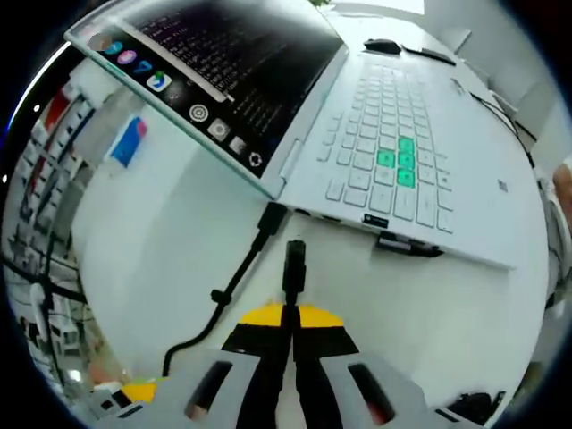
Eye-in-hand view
Is pixel (374, 220) more than 9 centimeters from where the picture was taken? Yes
Camera distance of pixel (274, 66)? Use a full sentence. The camera's distance to pixel (274, 66) comes out to 12.8 centimeters.
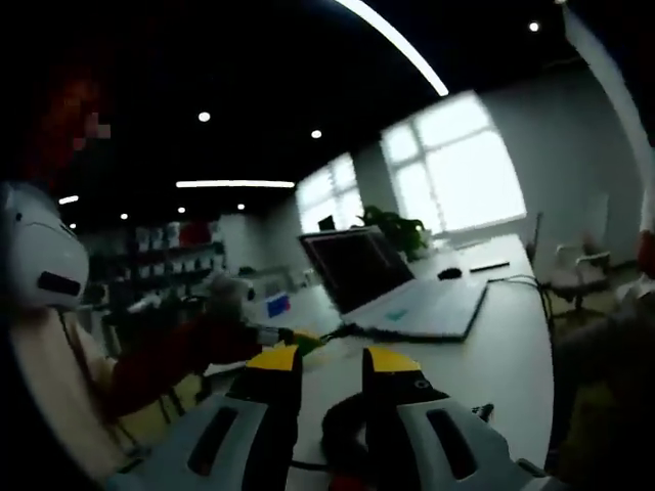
Is pixel (324, 254) more than 30 centimeters from where the picture was taken? Yes
Camera distance of pixel (250, 183)? Use a full sentence. The camera's distance to pixel (250, 183) comes out to 430.2 centimeters.
